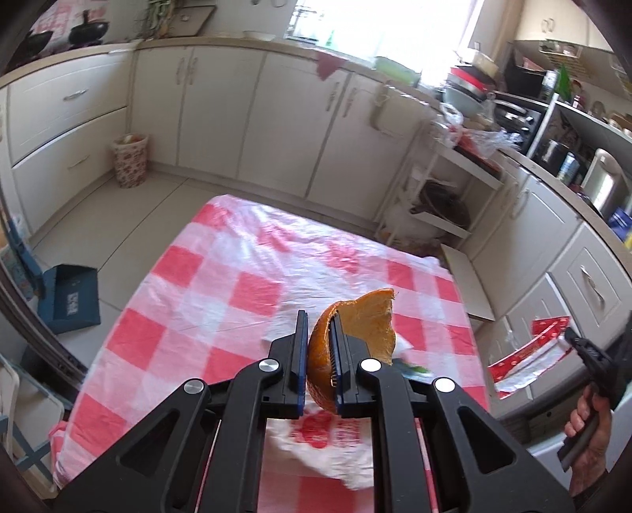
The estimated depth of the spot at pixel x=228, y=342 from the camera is twenty-three centimetres.
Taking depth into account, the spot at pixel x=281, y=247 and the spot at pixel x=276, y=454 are twenty-eight centimetres apart.
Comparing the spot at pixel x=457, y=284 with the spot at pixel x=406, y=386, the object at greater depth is the spot at pixel x=457, y=284.
